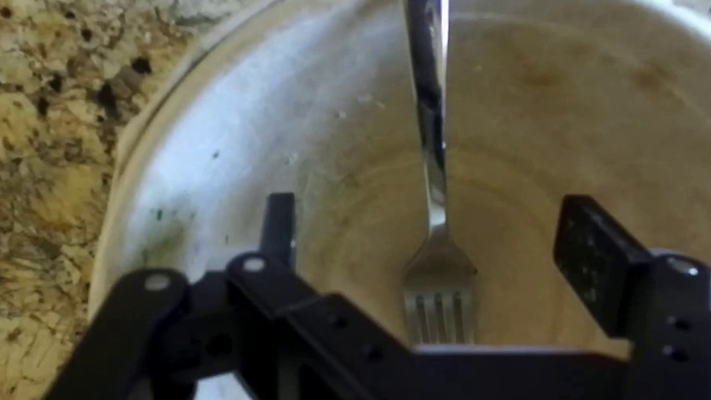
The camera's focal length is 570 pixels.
**Question:** Depth of the point at 299,91 from the viewer? I need it in inches. A rough figure will do. Reply in plain English.
**Answer:** The range from the camera to the point at 299,91 is 7 in.

**Question:** For this image, determine the depth of the point at 103,136. I need it in inches. A rough figure will do. Reply in plain English.
**Answer:** The point at 103,136 appears at a camera distance of 9 in.

**Question:** Guess how far the steel fork at pixel 433,97 is from the lens. I need it in inches. A rough figure will do. Reply in plain English.
**Answer:** The depth of the steel fork at pixel 433,97 is 6 in.

**Question:** what depth is the point at 271,202 at
I need it in inches. A rough figure will do. Reply in plain English.
**Answer:** The range from the camera to the point at 271,202 is 6 in.

**Question:** I want to know how far the point at 220,107 is from the camera. I need it in inches. A rough figure will do. Reply in plain English.
**Answer:** The scene depth at the point at 220,107 is 6 in.

**Question:** Report the depth value at the point at 576,46. I need it in inches. A rough figure will do. Reply in plain English.
**Answer:** The distance from the camera to the point at 576,46 is 7 in.

